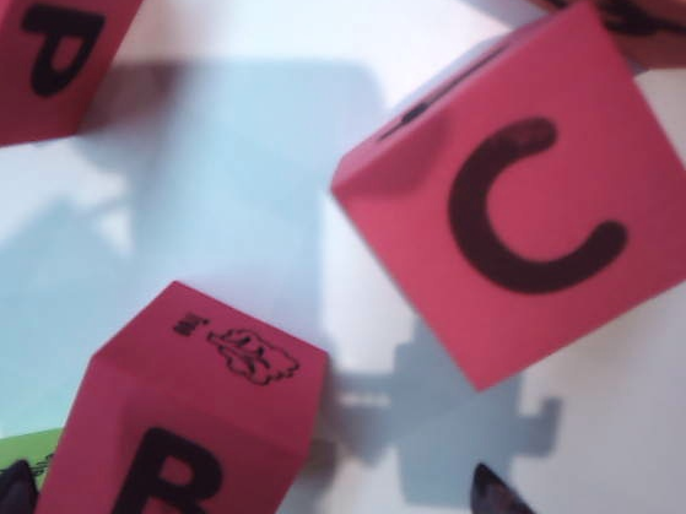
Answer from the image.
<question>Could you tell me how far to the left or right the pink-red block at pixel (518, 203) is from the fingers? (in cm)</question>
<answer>4.6cm to the right</answer>
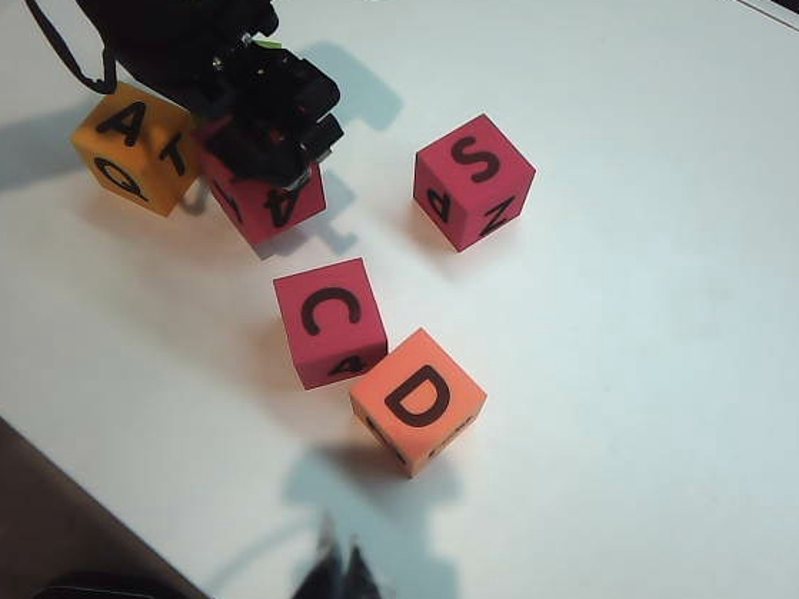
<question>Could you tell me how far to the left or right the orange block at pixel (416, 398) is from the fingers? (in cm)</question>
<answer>1.1cm to the right</answer>
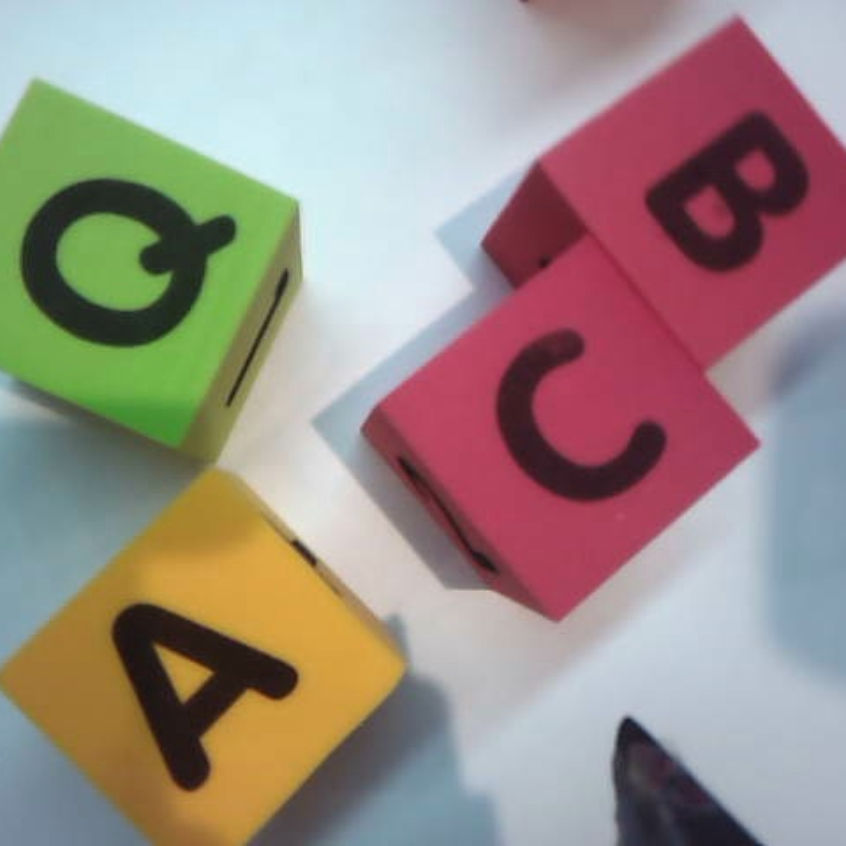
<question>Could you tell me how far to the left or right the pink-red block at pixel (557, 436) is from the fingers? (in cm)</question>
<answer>4.1cm to the right</answer>
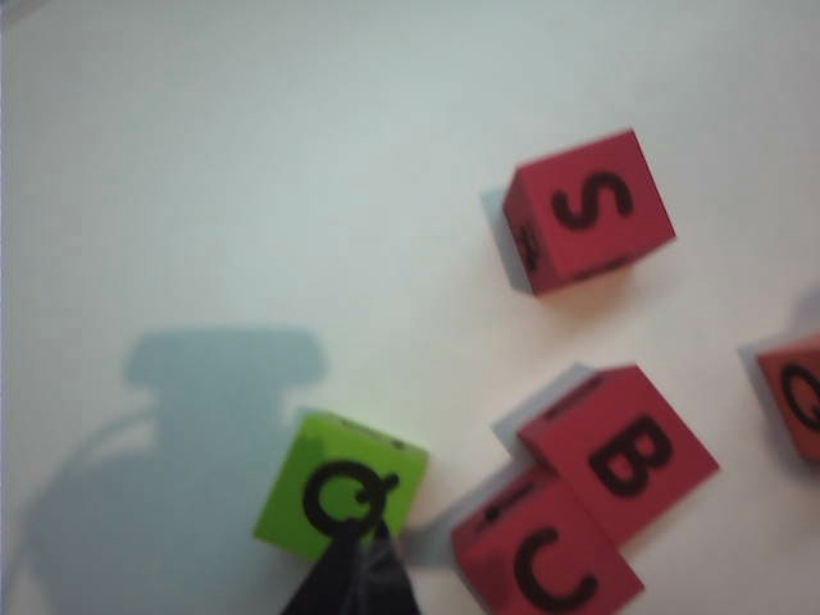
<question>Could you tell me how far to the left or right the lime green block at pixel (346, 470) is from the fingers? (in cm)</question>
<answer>2.0cm to the left</answer>
